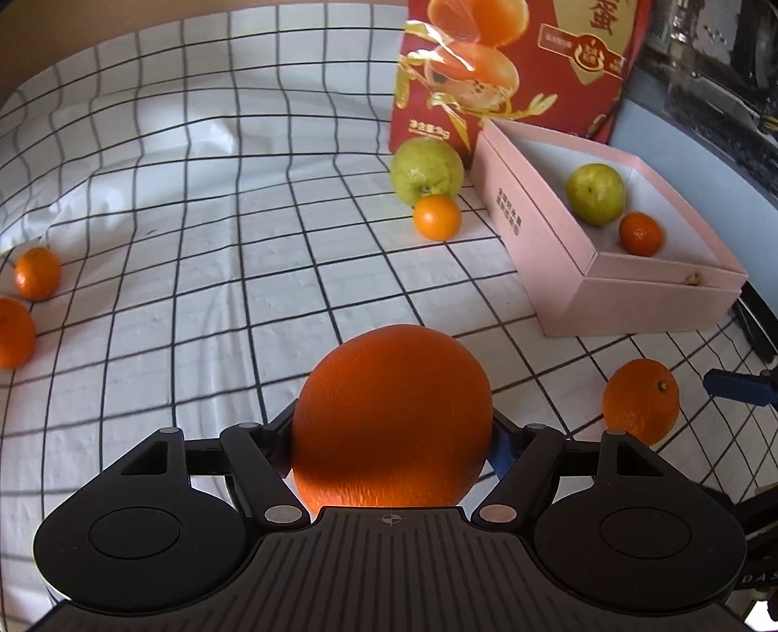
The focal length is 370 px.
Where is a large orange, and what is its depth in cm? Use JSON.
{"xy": [393, 422], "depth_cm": 9.8}
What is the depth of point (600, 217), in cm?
28.0
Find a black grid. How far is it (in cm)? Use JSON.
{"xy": [536, 374], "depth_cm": 18.9}
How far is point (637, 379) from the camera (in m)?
0.151
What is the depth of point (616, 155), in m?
0.302
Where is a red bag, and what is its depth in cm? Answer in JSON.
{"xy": [552, 64], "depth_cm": 24.7}
